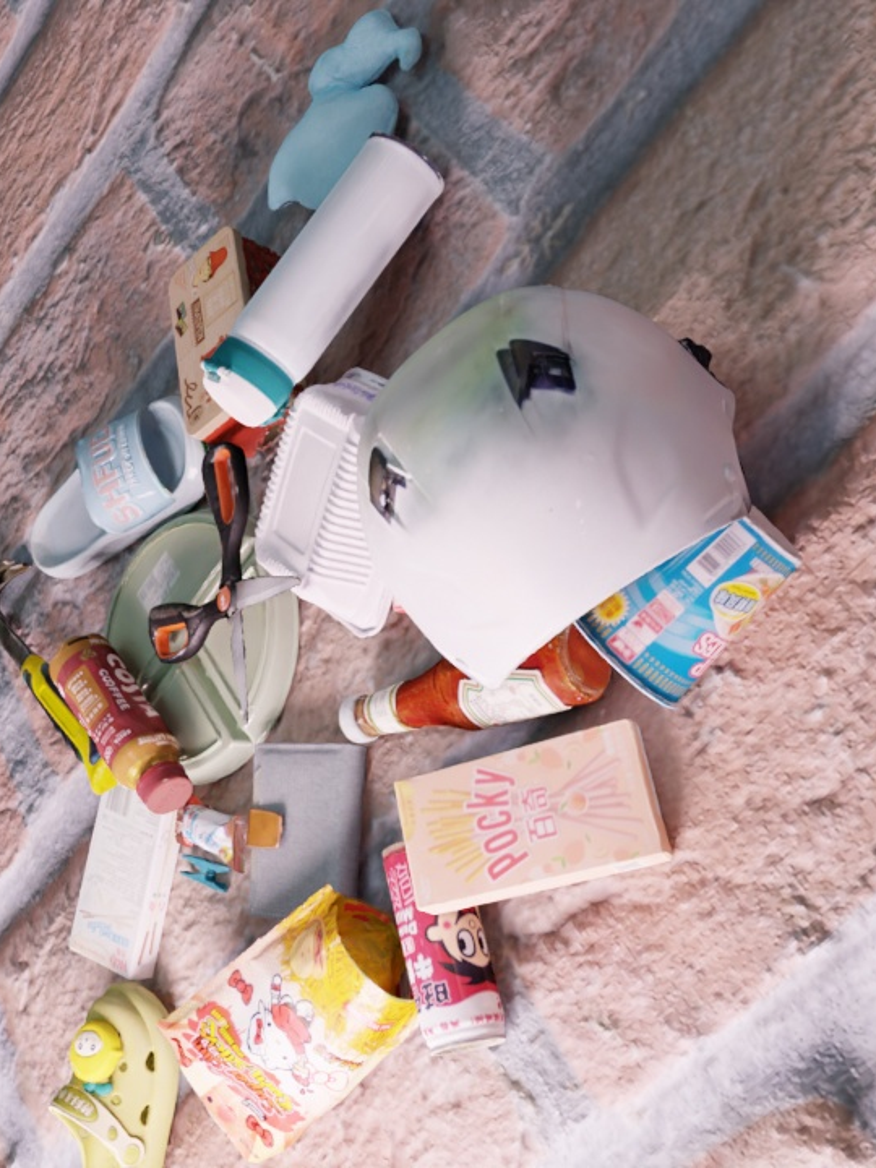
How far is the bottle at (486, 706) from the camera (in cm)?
97.8
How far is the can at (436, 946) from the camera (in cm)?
96.0
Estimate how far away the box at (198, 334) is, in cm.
118.6
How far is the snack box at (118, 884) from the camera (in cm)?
122.5
